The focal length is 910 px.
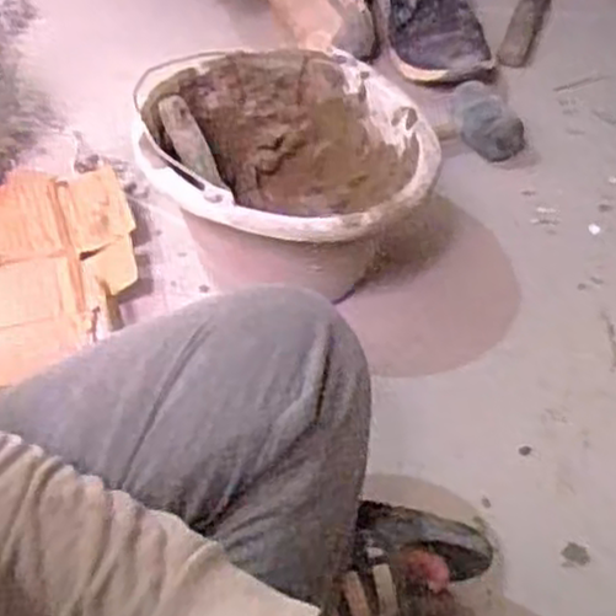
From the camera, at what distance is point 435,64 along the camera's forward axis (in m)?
1.075

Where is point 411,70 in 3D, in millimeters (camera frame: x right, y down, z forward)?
(123, -283, 1070)

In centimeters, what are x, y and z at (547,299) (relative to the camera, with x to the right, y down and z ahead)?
(23.6, -1.0, 89.8)

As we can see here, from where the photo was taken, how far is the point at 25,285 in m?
0.820

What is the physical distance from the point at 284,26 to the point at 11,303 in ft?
1.798

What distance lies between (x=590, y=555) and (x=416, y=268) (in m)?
0.302

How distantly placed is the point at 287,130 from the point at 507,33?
431mm

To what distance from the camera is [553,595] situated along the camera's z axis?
0.701 m

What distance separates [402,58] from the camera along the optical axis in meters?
1.079

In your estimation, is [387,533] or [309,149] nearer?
[387,533]

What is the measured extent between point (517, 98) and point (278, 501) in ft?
2.462

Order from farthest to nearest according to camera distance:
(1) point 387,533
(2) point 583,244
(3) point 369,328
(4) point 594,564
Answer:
(2) point 583,244 → (3) point 369,328 → (4) point 594,564 → (1) point 387,533

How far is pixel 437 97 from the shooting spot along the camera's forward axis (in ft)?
3.523

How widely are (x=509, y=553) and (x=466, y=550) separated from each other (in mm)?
133

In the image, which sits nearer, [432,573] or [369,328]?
[432,573]

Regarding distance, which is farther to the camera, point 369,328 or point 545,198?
point 545,198

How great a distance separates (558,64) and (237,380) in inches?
32.52

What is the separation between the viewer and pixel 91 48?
1.126 meters

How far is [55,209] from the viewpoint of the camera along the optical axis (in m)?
0.862

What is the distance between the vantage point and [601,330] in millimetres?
885

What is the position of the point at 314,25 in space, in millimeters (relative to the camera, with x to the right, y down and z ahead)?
(8, -348, 1101)

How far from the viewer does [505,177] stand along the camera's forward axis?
39.56 inches

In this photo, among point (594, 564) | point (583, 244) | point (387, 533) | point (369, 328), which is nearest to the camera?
point (387, 533)
